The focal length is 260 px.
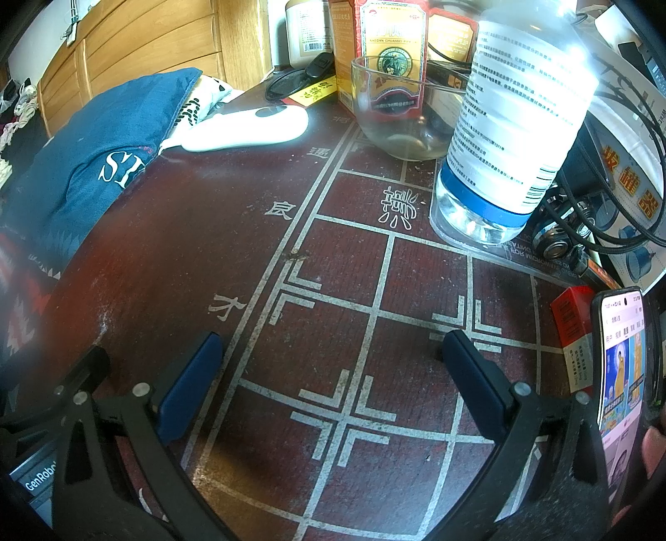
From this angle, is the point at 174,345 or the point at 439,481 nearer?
the point at 439,481

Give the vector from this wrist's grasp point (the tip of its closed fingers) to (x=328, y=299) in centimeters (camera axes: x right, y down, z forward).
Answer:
(-0.3, -2.1, 0.8)

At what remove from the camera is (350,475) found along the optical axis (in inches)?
3.46

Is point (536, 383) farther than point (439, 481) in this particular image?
Yes

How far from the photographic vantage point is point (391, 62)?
197 millimetres

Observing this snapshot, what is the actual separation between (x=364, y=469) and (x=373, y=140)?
0.758 feet

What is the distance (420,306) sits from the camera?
13.6 centimetres

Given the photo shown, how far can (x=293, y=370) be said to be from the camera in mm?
116

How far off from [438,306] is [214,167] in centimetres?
21.1

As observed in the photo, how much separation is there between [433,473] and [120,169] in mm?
353

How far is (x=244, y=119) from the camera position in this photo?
0.196 meters

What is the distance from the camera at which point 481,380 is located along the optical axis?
79mm

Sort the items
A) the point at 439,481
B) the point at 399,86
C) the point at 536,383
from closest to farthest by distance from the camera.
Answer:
the point at 439,481 → the point at 536,383 → the point at 399,86

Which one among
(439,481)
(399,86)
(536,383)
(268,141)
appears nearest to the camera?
(439,481)

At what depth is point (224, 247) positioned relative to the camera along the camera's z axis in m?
0.155

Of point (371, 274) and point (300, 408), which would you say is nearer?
point (300, 408)

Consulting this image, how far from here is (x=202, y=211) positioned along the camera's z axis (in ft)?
0.565

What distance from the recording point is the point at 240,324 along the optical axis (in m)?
0.128

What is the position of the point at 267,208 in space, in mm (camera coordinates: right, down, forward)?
(-45, -43, 174)

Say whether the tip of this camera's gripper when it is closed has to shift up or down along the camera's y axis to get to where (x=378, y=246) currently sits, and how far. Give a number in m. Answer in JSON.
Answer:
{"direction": "up", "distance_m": 0.051}

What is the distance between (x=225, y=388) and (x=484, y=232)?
0.173 m

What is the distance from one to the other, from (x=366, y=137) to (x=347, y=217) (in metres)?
0.115

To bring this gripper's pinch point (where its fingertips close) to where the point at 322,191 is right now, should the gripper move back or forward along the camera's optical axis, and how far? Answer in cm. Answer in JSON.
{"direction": "forward", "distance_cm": 5.4}

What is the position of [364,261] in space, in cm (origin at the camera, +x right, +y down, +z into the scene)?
(1.9, -0.6, 15.1)

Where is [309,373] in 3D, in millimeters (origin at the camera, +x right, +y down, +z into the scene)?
(-11, 48, 116)

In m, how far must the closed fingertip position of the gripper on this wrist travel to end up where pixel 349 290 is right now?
0.030

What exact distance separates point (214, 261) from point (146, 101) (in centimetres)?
25.6
